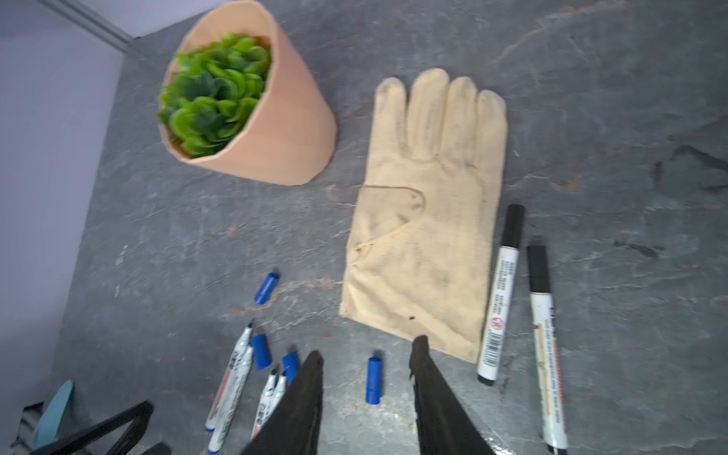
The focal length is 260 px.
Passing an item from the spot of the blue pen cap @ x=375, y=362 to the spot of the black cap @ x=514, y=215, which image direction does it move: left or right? Right
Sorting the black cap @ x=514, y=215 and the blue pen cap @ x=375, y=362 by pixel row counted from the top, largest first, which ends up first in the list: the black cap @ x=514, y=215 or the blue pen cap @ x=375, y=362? The blue pen cap
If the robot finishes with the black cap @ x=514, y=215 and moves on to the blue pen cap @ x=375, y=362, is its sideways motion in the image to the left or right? Left
